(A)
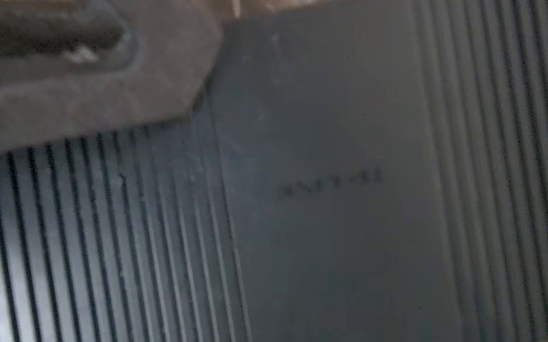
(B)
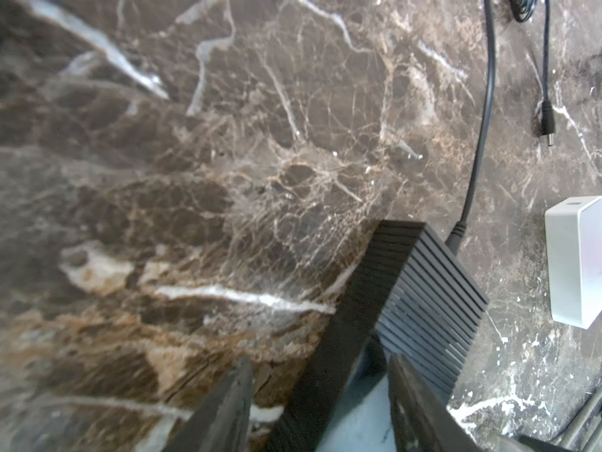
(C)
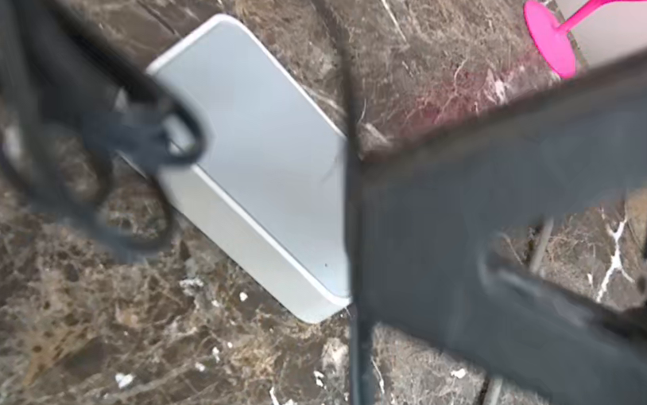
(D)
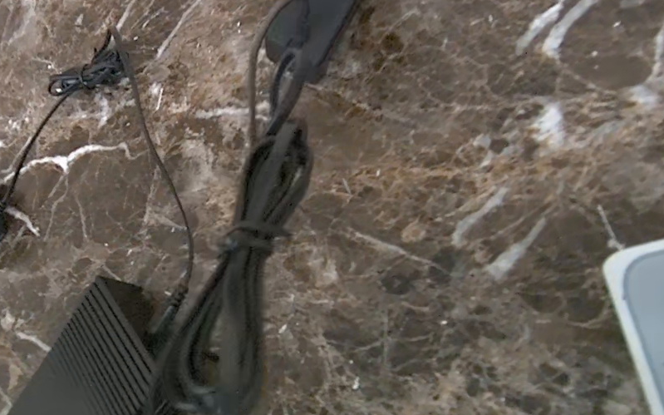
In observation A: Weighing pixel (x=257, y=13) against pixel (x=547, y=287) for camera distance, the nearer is pixel (x=547, y=287).
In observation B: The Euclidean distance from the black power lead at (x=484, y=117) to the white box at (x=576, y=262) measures 15.1 cm.
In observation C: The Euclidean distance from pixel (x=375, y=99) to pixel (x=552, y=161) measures 25.6 cm.
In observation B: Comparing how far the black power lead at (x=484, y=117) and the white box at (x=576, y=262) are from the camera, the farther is the white box.
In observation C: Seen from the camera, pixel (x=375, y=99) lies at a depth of 30.6 cm.
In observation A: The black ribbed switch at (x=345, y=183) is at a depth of 7.6 cm.
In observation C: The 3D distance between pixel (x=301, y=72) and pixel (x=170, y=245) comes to 11.8 cm.
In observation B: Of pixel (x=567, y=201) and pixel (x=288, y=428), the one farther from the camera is pixel (x=567, y=201).
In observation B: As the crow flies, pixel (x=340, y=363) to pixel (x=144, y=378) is 6.7 cm.
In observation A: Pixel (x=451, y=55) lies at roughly 8.4 cm from the camera.
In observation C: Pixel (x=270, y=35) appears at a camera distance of 27.7 cm.
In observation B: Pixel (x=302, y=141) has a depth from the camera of 10.8 cm.
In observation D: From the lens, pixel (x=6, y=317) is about 31.6 cm away.
